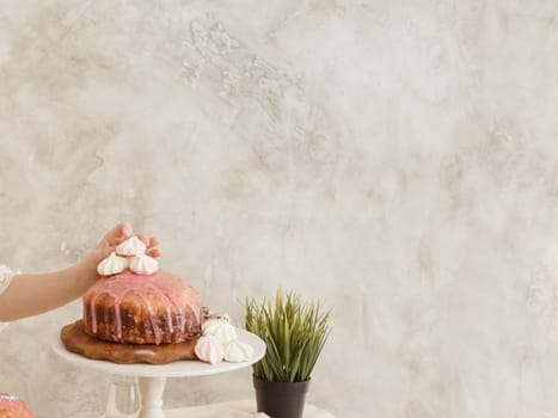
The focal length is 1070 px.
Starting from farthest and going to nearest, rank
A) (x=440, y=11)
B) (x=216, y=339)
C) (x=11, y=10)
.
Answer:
(x=440, y=11), (x=11, y=10), (x=216, y=339)

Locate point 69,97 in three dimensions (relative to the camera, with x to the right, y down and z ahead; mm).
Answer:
(-386, -207, 1962)

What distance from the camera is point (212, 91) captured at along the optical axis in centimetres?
209

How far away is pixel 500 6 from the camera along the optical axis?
7.59ft

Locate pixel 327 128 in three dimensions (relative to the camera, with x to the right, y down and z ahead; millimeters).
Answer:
(99, -165, 2201)

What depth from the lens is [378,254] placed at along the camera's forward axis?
90.9 inches

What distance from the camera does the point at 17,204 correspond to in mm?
1962

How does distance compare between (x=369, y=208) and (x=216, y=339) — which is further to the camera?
(x=369, y=208)

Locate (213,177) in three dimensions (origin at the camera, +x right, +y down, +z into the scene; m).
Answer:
(-0.13, -0.06, 2.12)

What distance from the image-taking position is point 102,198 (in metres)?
2.02

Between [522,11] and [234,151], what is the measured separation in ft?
2.33

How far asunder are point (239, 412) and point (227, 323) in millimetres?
461

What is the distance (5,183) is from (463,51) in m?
1.00

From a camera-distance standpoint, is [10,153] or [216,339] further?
[10,153]

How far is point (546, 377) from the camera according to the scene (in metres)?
2.53

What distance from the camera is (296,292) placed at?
2238 mm

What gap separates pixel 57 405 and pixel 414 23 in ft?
3.48

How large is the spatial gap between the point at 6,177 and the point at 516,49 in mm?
1119

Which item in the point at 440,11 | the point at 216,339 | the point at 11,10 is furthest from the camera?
the point at 440,11

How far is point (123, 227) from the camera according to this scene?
162 centimetres

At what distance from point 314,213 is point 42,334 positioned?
61 centimetres

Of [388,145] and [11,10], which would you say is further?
[388,145]

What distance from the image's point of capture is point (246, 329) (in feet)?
6.29
